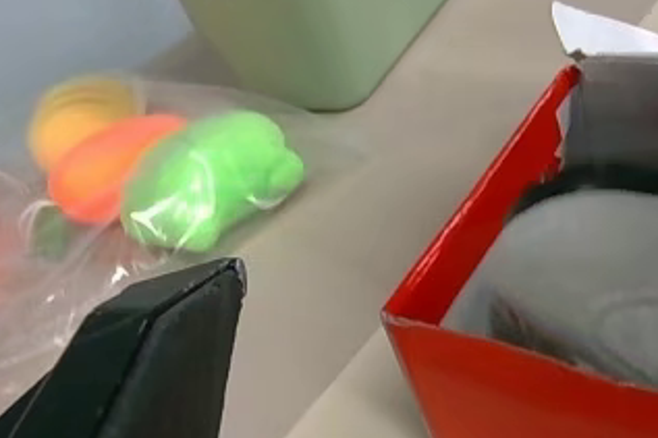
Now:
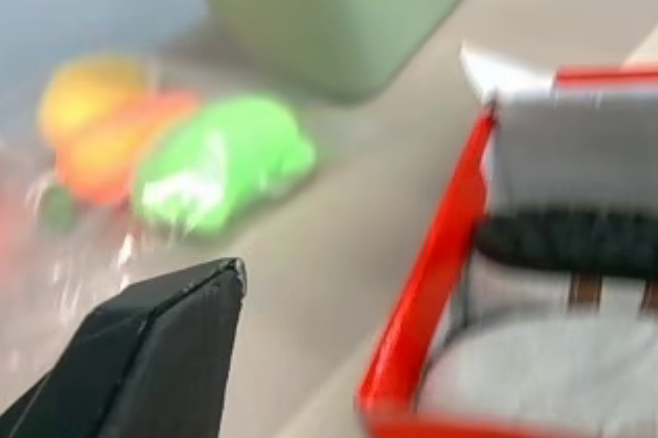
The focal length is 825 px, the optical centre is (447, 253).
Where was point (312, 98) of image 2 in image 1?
[297, 111]
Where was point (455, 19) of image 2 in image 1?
[439, 23]
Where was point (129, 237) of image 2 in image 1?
[122, 256]
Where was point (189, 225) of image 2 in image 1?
[181, 240]
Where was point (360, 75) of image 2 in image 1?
[344, 86]
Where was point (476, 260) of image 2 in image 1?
moved
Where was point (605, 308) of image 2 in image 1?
moved
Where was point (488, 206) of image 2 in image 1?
moved
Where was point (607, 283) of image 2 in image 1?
moved
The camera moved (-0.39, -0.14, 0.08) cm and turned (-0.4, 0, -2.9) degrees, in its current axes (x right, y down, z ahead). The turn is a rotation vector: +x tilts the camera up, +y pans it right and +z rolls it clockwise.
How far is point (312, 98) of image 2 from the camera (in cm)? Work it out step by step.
Match in image 1: (297, 111)
Lens distortion: small
Corrected for the turn = (297, 111) rotated by (0.4, 0, 2.9) degrees = (304, 98)
Parallax in x = 304 − 312 = -8 px, too small to triangulate
Estimated depth ≈ 53.1 cm
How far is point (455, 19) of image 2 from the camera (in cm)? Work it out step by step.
Match in image 1: (439, 23)
Lens distortion: small
Corrected for the turn = (439, 23) rotated by (0.4, 0, 2.9) degrees = (451, 17)
Parallax in x = 451 − 455 = -4 px, too small to triangulate
Estimated depth ≈ 58.2 cm
